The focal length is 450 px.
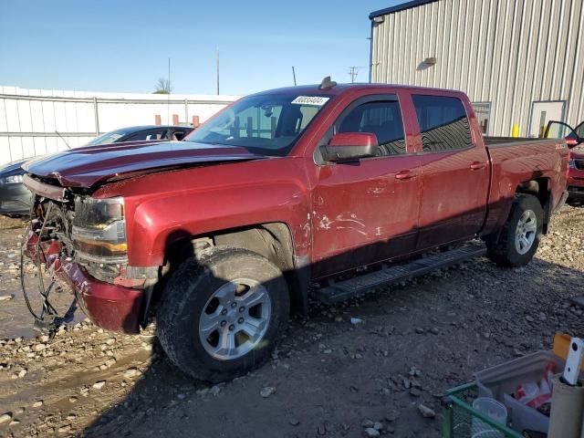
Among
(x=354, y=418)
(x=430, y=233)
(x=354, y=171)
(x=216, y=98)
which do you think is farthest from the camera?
(x=216, y=98)

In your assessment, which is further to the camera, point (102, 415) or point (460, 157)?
point (460, 157)

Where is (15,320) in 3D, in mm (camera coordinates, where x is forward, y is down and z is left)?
(4203, 945, 2563)

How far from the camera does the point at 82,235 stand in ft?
9.02

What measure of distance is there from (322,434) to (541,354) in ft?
4.15

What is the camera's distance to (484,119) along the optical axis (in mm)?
15953

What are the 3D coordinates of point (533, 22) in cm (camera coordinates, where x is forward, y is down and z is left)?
(1420, -617, -757)

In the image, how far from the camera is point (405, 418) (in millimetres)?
2742

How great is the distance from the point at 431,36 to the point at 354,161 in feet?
52.3

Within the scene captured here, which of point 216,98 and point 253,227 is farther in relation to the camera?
point 216,98

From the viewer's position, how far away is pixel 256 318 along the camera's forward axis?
320 cm

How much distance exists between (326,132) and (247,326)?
155 cm

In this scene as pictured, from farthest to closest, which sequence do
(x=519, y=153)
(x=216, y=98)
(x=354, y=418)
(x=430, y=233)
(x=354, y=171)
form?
1. (x=216, y=98)
2. (x=519, y=153)
3. (x=430, y=233)
4. (x=354, y=171)
5. (x=354, y=418)

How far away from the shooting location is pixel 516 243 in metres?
5.31

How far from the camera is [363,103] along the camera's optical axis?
12.5 feet

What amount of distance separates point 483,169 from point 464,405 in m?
3.23

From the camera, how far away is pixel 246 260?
301 centimetres

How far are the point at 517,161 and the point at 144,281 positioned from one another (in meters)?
4.24

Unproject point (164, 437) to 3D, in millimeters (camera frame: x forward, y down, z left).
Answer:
(2574, 1243, 724)

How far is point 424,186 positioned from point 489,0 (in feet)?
46.9

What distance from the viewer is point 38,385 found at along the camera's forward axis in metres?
3.12

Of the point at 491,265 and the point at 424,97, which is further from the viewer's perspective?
the point at 491,265

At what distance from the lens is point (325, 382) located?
3102 mm
